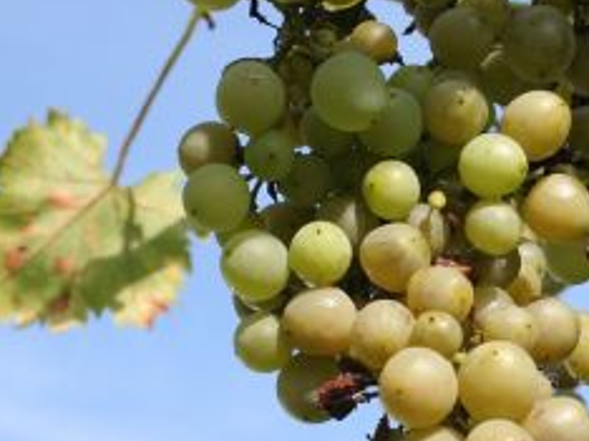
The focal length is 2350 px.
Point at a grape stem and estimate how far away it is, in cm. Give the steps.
Location: (152, 97)
Edges: (112, 185), (197, 11)
Size in pixels = √((197 − 112)² + (185 − 11)²) = 194 px
Physical size ≈ 4.4 cm
Depth = focal length × physical size ÷ size in pixels = 2350 × 4.4 ÷ 194 = 53.3 cm
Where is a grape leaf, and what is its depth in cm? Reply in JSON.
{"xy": [76, 235], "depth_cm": 54.7}
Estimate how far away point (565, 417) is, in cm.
36.5
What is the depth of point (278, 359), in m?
0.390
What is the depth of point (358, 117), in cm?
38.7
